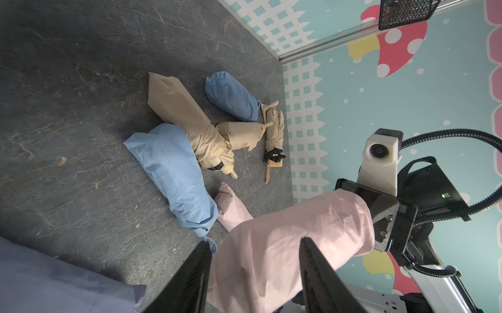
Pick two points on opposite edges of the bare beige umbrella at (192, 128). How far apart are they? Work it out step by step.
Physical span ≈ 19.8 cm
Opposite edges: (149, 74), (228, 173)
Span in the image = √((228 - 149)² + (173 - 74)²) = 127 px
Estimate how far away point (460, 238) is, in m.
0.563
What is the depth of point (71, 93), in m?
0.191
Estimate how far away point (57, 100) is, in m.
0.181
